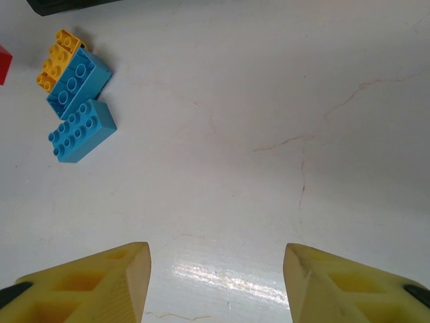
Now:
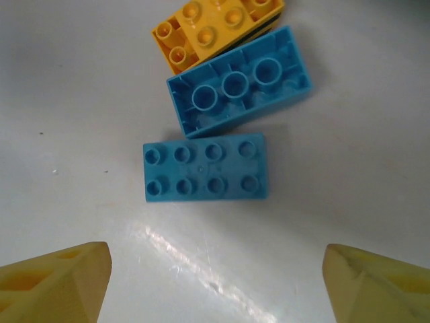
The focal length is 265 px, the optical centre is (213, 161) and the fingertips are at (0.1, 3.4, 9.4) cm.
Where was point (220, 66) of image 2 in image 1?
[63, 79]
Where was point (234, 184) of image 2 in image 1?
[85, 127]
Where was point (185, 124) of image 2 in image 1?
[58, 114]
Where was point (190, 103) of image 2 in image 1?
[60, 104]
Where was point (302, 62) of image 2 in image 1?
[90, 59]
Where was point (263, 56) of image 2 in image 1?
[78, 65]
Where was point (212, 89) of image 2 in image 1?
[64, 92]
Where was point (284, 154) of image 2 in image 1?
[114, 104]
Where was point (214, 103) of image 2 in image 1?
[67, 97]
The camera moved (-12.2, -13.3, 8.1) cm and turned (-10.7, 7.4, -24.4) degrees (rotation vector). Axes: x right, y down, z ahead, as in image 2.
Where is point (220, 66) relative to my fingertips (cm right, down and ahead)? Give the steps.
Match in image 1: (63, 79)
Lens distortion: small
With the camera's turn undone = (63, 79) rotated by (10.7, -7.4, 24.4) degrees = (65, -64)
Shift in x = 65 - 220 = -155 px
Pixels from centre = 65 - 213 = -148 px
Depth = (focal length * move right - pixels from centre * move ahead) / shift = (265 * (-12.2) - (-148) * 8.1) / (-155) = (-3233 - (-1198.8)) / (-155) = -2034.2 / (-155) = 13.1 cm
Right of the camera = (x - centre x) * depth / focal length = (220 - 213) * 13.1 / 265 = 0.3 cm
Down from the camera = (y - centre y) * depth / focal length = (66 - 161) * 13.1 / 265 = -4.7 cm
Offset = (right, down, depth) - fingertips = (0.3, -4.7, 13.1) - (0.1, 3.4, 9.4) = (0.2, -8.1, 3.7) cm
Between the fingers? no
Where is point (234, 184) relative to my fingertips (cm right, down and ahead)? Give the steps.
Match in image 1: (85, 127)
Lens distortion: small
With the camera's turn undone = (85, 127) rotated by (10.7, -7.4, 24.4) degrees = (72, 6)
Shift in y = 6 - 184 = -178 px
Pixels from centre = 6 - 161 = -155 px
Depth = (focal length * move down - pixels from centre * move ahead) / shift = (265 * (-13.3) - (-155) * 8.1) / (-178) = (-3524.5 - (-1255.5)) / (-178) = -2269 / (-178) = 12.7 cm
Right of the camera = (x - centre x) * depth / focal length = (234 - 213) * 12.7 / 265 = 1.0 cm
Down from the camera = (y - centre y) * depth / focal length = (184 - 161) * 12.7 / 265 = 1.1 cm
Offset = (right, down, depth) - fingertips = (1.0, 1.1, 12.7) - (0.1, 3.4, 9.4) = (0.9, -2.3, 3.3) cm
Between the fingers? no
